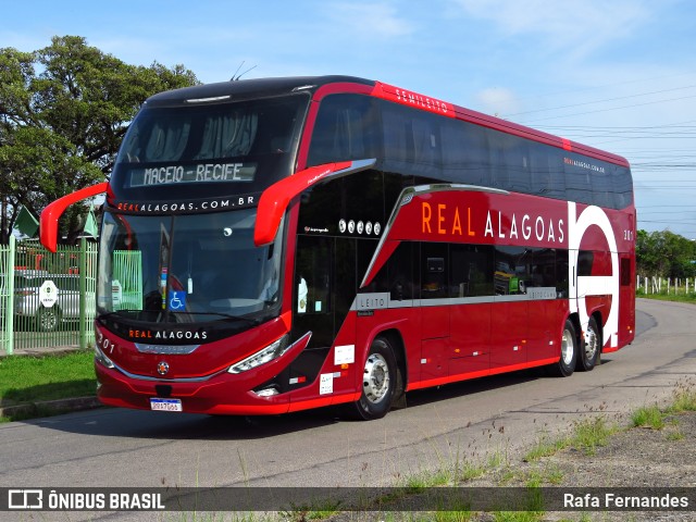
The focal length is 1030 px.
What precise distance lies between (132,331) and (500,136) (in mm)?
7595

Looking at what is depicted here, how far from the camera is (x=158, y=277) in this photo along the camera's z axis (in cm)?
1158

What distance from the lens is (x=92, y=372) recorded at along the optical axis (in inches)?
719

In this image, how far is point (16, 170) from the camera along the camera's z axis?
43.8 m

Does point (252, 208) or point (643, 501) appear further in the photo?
point (252, 208)

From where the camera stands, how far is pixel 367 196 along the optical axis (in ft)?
42.3

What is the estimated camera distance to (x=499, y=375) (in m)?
19.9

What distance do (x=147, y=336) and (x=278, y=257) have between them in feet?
5.71

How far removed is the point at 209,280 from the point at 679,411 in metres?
5.91

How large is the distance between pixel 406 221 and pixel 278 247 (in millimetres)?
2854

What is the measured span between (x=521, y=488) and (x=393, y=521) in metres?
1.62

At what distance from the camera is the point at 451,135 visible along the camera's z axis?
49.6 feet

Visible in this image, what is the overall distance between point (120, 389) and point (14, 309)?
9832 mm

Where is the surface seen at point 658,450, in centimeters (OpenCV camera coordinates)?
(296, 181, 980)

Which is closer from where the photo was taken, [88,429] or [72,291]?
[88,429]

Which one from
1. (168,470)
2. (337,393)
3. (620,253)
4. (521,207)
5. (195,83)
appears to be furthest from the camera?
(195,83)

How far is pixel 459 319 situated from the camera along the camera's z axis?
50.3 feet

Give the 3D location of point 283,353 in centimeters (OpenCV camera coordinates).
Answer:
(-72, 103, 1138)

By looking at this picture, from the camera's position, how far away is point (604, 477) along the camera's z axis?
8.45m

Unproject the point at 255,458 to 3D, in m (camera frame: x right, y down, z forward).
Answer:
(-0.95, 2.01, 10.45)

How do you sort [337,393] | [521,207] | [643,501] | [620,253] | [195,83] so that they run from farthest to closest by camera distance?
[195,83] → [620,253] → [521,207] → [337,393] → [643,501]

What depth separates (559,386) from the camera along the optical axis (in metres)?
17.8

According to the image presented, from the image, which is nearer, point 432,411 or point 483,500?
point 483,500
